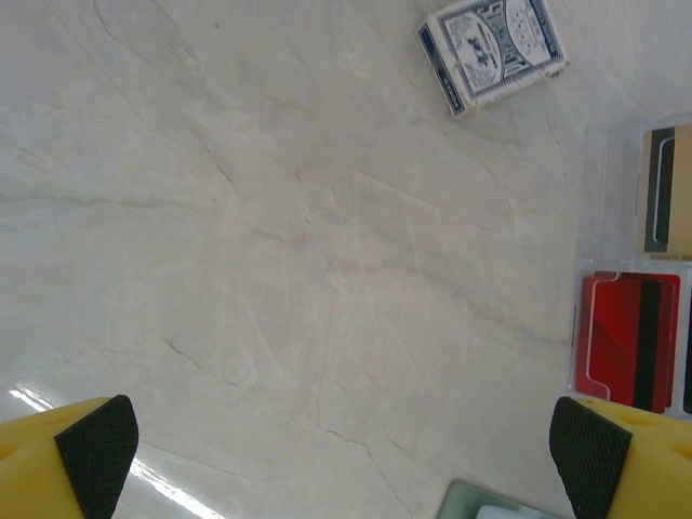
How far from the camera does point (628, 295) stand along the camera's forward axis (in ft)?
0.95

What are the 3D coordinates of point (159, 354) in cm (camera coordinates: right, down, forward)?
(-10.2, 5.3, 24.0)

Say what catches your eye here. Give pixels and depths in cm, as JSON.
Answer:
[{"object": "blue patterned card box", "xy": [492, 52], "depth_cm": 27.2}, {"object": "red credit card", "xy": [627, 341], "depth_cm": 28.6}, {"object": "card holder", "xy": [497, 503], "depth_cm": 29.8}]

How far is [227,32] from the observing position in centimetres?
24.8

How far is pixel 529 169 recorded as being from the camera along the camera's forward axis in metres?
0.30

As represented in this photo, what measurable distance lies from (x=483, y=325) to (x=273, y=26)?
0.777 feet

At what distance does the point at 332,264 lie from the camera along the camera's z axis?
0.27 meters

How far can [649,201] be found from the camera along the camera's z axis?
29.1cm

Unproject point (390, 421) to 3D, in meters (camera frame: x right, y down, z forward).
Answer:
(0.033, 0.105, 0.276)

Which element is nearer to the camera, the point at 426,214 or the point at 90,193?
the point at 90,193

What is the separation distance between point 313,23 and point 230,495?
0.955 ft

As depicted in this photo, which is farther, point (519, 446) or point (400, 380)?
point (519, 446)

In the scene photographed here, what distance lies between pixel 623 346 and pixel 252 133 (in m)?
0.28

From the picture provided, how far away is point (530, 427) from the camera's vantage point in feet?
1.00

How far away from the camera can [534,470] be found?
0.30m

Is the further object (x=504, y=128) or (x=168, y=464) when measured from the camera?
(x=504, y=128)

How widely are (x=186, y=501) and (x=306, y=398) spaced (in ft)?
0.29

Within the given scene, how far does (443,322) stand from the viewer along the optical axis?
0.29 meters
